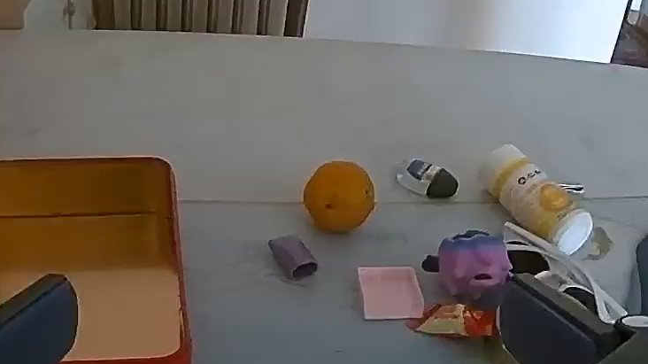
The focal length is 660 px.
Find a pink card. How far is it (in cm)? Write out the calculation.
Location: (392, 292)
Edge pixels: (361, 293), (421, 293)
Size in pixels = 421 - 361 = 60 px
Real size ≈ 4.3 cm
Distance = focal length × real size / size in pixels = 660 × 4.3 / 60 = 47.3 cm
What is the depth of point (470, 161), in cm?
60.8
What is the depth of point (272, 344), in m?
0.408
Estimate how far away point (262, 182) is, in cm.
55.4
